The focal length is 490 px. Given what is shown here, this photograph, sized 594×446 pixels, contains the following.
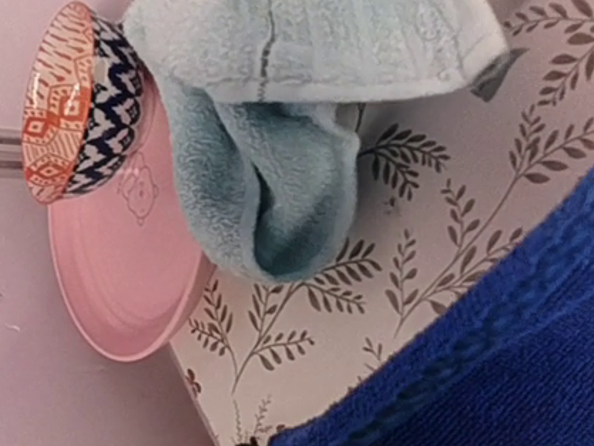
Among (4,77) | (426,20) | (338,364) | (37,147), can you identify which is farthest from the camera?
(4,77)

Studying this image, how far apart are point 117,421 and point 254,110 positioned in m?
0.23

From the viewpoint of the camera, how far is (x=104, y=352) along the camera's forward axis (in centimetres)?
26.5

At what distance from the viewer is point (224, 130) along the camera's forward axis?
7.55 inches

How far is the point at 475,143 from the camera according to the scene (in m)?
0.15

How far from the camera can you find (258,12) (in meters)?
0.14

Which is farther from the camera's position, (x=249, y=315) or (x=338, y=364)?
(x=249, y=315)

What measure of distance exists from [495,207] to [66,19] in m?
0.26

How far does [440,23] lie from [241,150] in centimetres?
9.4

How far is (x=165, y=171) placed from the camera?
0.844 ft

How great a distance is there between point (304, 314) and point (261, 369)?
1.56 inches

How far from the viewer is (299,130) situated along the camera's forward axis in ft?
0.54

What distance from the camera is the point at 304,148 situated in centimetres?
16.5

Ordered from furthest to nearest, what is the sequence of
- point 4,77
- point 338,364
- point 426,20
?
point 4,77
point 338,364
point 426,20

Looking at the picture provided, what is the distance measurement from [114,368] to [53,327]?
0.05 meters

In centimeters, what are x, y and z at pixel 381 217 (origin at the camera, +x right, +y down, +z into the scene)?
(3.1, -0.2, 17.6)

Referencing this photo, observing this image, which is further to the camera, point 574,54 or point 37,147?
point 37,147

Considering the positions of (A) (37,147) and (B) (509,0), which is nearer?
(B) (509,0)

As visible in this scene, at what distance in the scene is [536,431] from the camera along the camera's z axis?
0.09 metres

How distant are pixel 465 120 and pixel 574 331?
84 millimetres

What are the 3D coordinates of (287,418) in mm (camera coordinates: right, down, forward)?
(-4, 88, 207)

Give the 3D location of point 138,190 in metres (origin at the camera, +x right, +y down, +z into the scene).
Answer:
(-0.094, -0.020, 0.279)

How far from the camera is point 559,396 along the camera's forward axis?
0.09 m
